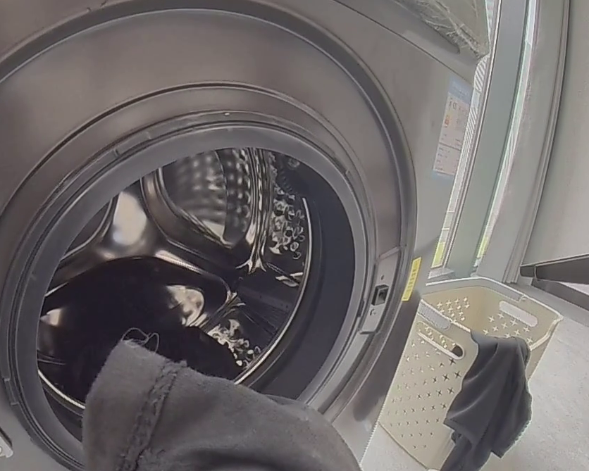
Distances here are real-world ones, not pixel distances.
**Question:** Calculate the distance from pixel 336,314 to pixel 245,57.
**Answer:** Roughly 10.3 inches in a straight line.

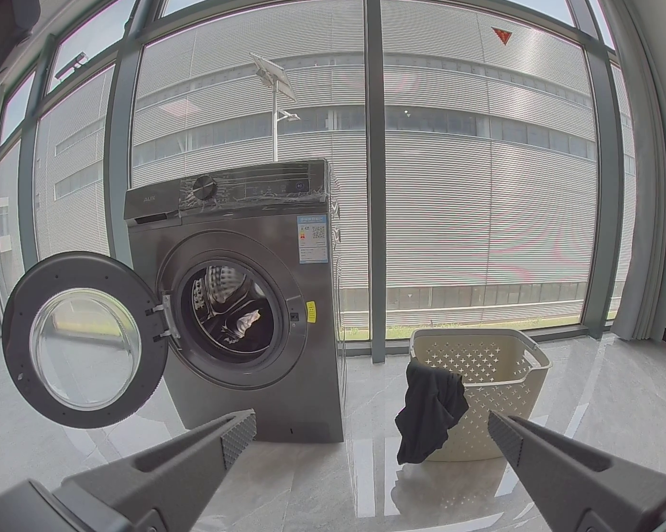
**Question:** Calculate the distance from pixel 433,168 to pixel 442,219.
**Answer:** Roughly 10.0 inches in a straight line.

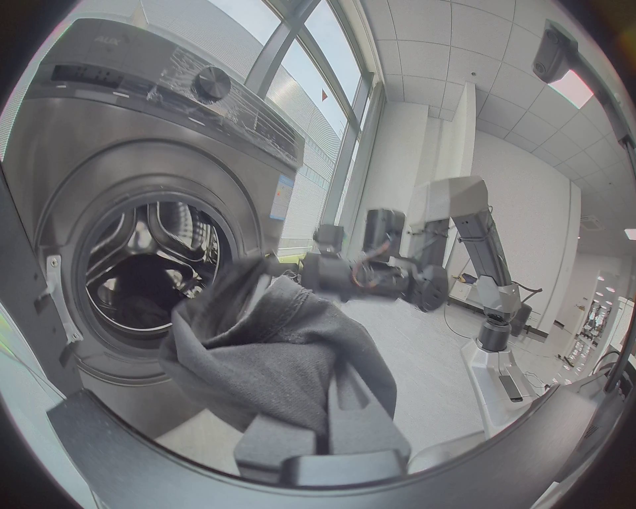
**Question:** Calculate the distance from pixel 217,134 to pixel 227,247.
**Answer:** Roughly 8.7 inches in a straight line.

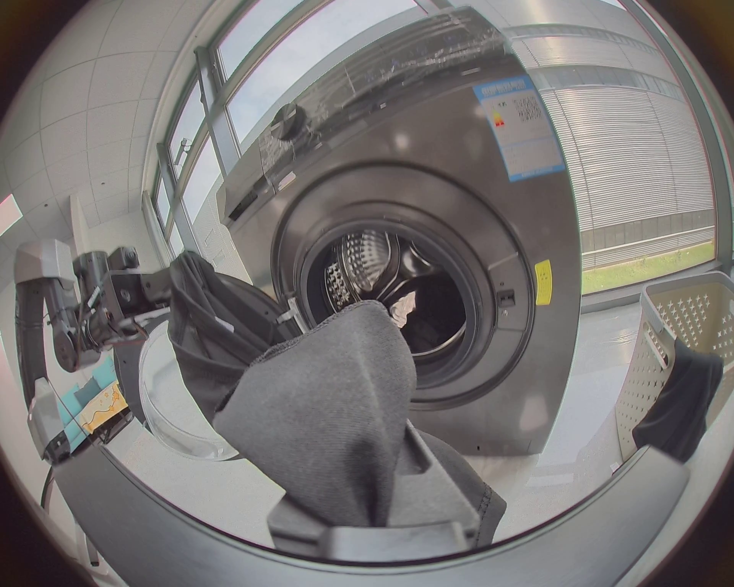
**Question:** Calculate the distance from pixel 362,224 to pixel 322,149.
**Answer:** Roughly 4.5 inches in a straight line.

